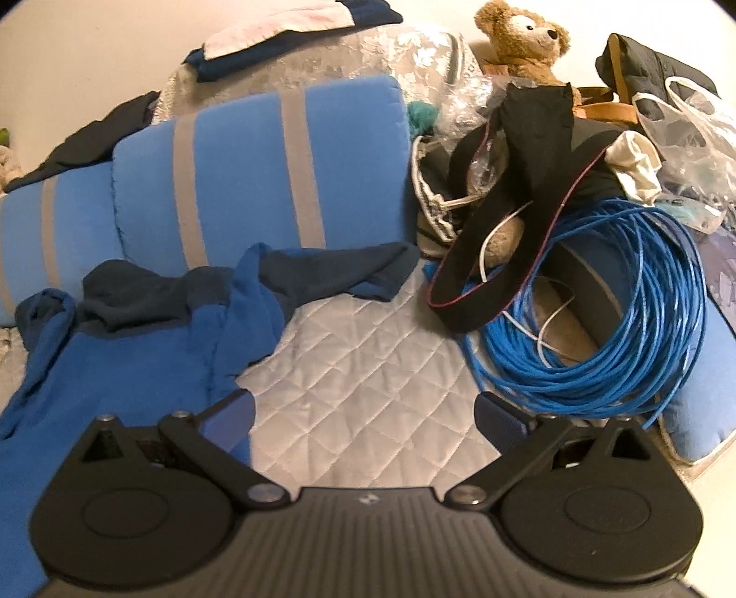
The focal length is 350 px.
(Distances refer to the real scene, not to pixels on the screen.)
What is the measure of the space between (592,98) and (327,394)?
1.049m

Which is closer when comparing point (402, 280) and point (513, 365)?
point (513, 365)

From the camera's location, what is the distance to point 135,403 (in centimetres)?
35.7

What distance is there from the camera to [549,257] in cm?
46.6

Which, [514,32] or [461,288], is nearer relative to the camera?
[461,288]

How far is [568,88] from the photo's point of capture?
0.439 m

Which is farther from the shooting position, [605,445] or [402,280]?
[402,280]

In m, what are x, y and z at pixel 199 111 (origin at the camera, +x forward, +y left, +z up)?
(0.520, 0.309, 0.349)

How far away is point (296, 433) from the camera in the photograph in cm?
34.2

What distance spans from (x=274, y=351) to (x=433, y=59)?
2.043 ft

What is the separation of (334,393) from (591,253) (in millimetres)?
359

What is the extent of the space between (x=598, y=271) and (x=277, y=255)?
1.465 ft

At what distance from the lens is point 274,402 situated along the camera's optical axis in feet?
1.241

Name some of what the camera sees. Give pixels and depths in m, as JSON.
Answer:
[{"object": "black strap", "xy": [478, 231], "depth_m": 0.480}, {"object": "teddy bear", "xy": [521, 38], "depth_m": 0.556}]

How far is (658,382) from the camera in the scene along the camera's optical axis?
247 mm

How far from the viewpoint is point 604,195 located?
1.139 feet

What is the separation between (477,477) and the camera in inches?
2.38

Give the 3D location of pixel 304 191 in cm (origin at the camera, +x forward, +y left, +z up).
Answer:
(54.6, 10.3, 17.6)
